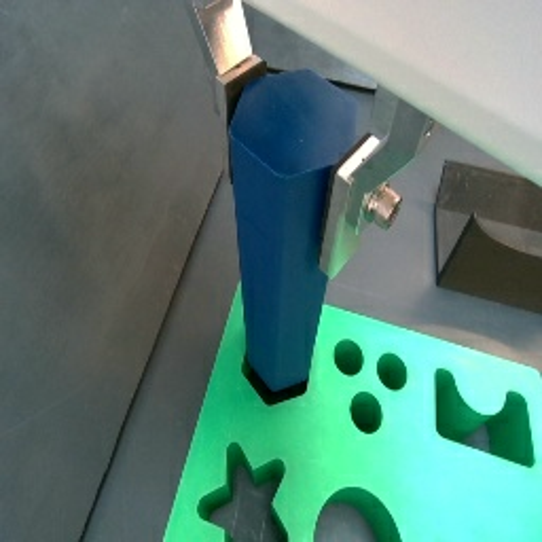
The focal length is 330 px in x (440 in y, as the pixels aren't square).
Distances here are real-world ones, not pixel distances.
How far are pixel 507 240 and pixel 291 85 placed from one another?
1.072ft

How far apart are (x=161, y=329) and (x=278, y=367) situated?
0.489ft

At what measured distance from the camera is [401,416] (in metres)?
0.225

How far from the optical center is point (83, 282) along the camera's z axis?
258mm

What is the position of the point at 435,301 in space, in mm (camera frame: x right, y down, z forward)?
(167, 21, 324)

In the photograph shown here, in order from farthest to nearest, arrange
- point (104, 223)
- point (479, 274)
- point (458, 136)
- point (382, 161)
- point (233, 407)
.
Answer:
point (458, 136) → point (479, 274) → point (104, 223) → point (233, 407) → point (382, 161)

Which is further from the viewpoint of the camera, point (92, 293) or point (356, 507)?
point (92, 293)

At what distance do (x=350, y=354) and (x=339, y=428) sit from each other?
5.2cm

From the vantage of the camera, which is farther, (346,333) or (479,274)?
(479,274)

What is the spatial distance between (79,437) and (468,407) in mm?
279

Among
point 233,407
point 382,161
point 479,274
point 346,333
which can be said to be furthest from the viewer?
point 479,274

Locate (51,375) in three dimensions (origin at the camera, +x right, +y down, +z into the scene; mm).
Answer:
(-150, 54, 232)

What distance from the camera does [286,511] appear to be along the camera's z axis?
0.201 meters

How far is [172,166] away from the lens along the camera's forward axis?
1.124 feet

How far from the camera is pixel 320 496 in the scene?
20.4cm

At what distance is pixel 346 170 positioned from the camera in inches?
4.41

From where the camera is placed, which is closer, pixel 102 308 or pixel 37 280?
pixel 37 280

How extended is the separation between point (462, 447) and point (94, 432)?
0.261 meters

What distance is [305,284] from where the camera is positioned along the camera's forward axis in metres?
0.161

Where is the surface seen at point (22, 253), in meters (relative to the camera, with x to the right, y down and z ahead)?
(-0.170, -0.011, 0.231)

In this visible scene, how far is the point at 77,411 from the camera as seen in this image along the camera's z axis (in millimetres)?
241

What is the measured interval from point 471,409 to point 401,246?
0.511 feet

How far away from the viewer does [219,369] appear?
0.793 feet
